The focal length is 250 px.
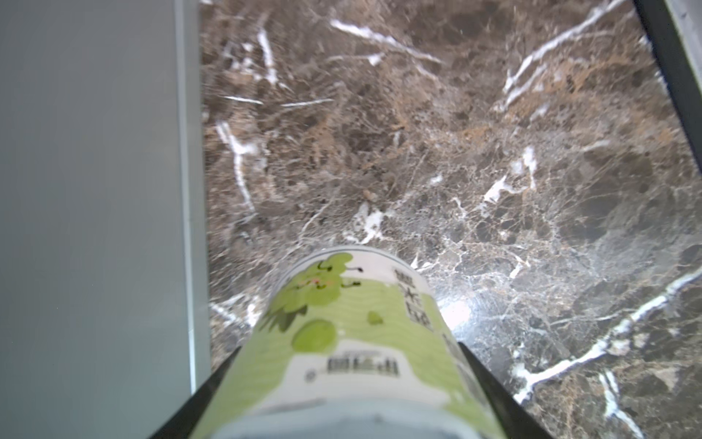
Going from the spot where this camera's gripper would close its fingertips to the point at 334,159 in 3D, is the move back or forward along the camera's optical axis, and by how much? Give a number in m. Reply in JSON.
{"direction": "forward", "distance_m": 0.093}

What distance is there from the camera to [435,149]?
0.583ft

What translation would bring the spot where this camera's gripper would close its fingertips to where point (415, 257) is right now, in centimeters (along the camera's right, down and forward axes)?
(4.9, -2.2, 9.0)

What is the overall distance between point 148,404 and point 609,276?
0.380 meters

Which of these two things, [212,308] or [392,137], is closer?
[392,137]

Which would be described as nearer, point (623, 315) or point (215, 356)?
point (623, 315)

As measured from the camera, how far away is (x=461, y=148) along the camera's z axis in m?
0.175

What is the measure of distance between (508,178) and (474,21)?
104mm

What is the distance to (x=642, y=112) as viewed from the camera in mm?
160

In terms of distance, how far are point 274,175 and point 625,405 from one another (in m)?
0.297

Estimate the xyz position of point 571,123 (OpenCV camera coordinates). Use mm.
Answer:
(149, -59, 166)

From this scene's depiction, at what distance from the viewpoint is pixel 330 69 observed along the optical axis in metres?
0.184

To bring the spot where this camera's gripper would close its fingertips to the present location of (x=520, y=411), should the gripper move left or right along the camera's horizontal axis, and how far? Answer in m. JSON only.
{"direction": "right", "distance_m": 0.043}

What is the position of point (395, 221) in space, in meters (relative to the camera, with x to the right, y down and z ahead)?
(0.034, 0.003, 0.184)

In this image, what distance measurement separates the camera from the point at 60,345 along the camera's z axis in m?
0.225

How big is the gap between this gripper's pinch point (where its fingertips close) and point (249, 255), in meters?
0.135

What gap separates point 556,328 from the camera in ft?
0.572

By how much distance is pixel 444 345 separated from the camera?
64mm

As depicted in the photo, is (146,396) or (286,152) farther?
(146,396)

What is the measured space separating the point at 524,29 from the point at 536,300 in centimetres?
17.5

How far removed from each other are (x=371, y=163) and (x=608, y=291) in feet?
0.604

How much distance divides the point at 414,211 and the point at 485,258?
0.060 meters

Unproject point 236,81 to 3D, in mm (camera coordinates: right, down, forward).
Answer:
(-90, -100, 193)

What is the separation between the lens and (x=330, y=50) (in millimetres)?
183

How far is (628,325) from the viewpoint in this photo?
169 millimetres
